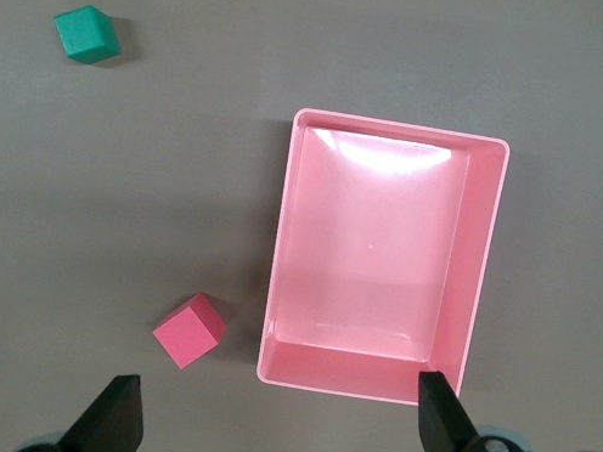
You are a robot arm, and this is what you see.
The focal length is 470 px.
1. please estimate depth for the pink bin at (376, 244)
Roughly 62.5 centimetres from the viewpoint.
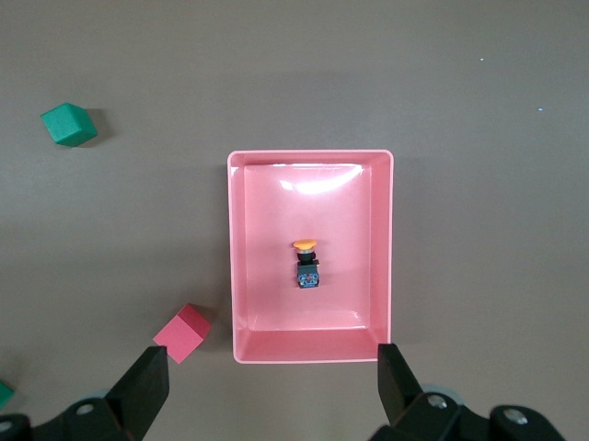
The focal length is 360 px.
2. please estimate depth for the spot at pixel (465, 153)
Roughly 60.8 centimetres from the viewpoint.
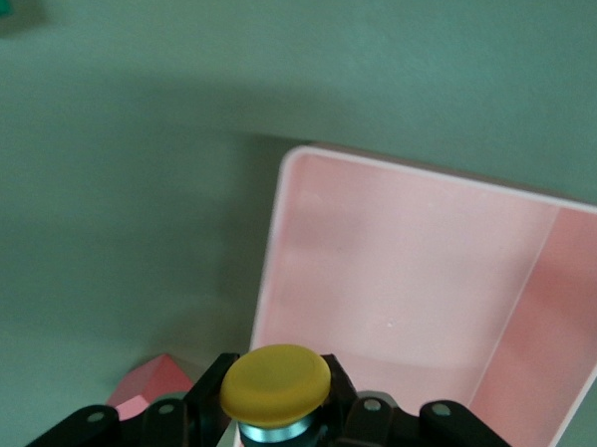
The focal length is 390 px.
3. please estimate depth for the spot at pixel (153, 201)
Roughly 34.9 centimetres from the viewpoint.
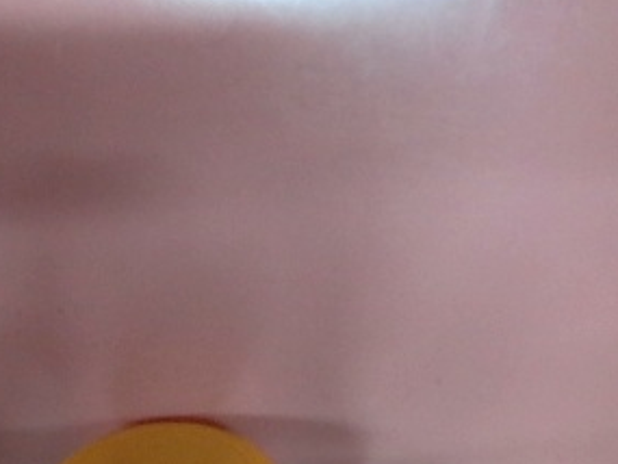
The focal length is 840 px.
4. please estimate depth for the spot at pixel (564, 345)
Roughly 15.4 centimetres from the viewpoint.
